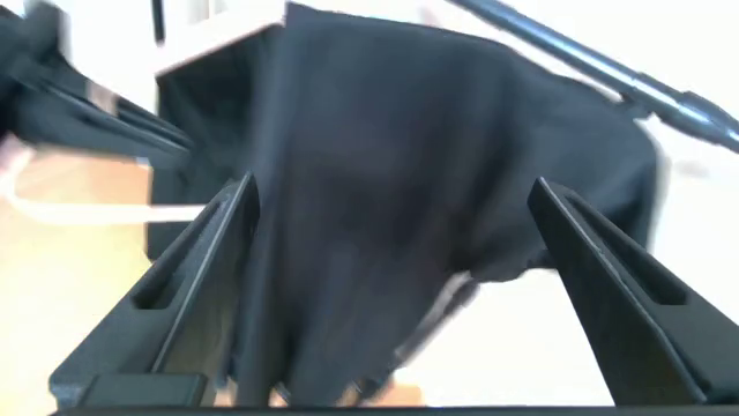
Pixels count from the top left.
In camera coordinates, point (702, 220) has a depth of 21.0 inches.
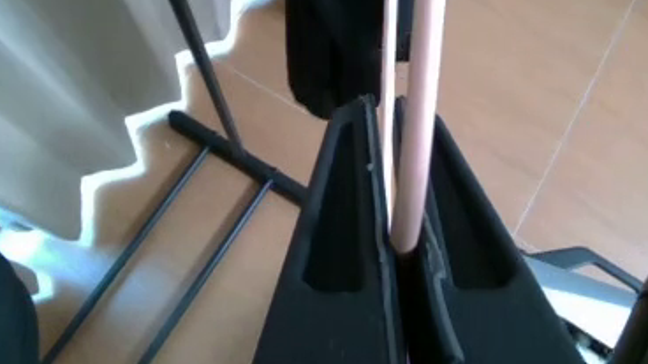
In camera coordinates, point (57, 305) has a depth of 46.3 inches.
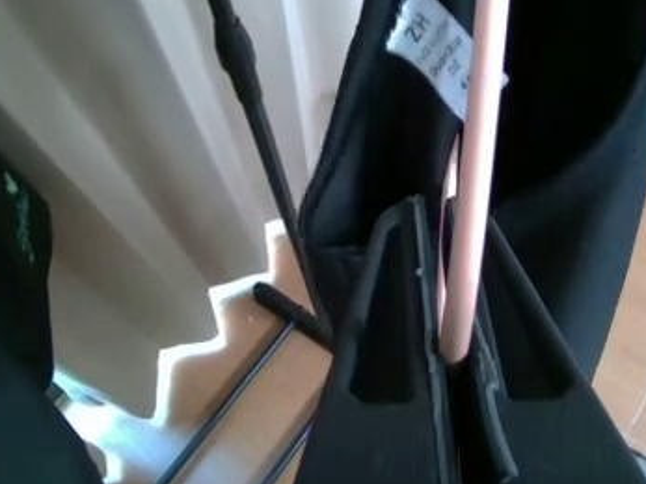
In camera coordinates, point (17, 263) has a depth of 24.3 inches.
